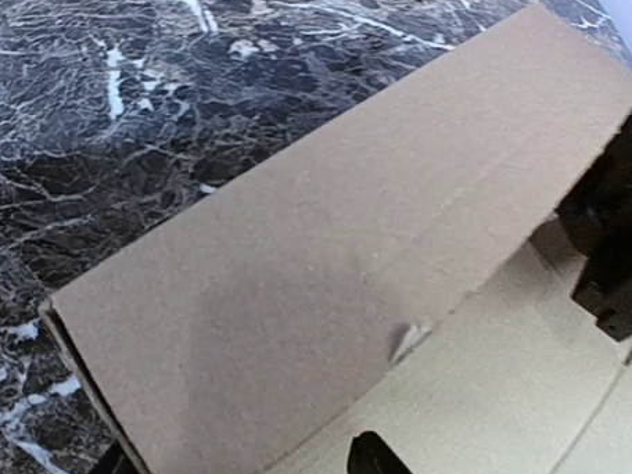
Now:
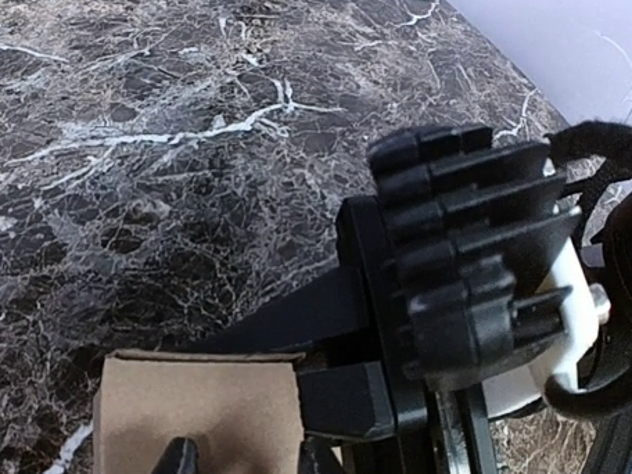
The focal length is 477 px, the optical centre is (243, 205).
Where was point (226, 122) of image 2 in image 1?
[444, 41]
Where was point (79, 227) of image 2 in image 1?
[329, 73]
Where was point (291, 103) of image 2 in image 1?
hidden
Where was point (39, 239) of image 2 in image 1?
[296, 68]
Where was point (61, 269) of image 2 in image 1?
[312, 98]
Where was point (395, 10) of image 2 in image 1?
[572, 10]
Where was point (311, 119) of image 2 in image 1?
hidden
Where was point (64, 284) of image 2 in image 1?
[313, 111]
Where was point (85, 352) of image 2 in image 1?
hidden
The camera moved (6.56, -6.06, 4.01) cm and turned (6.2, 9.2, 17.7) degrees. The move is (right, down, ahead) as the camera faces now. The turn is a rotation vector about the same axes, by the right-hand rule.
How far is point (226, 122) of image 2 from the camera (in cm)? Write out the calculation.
In image 1: (444, 41)
Lens distortion: too large to triangulate
Depth by eye ≈ 29.2 cm
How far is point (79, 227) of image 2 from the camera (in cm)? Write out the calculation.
In image 1: (329, 73)
Lens distortion: too large to triangulate
Depth by eye ≈ 22.1 cm
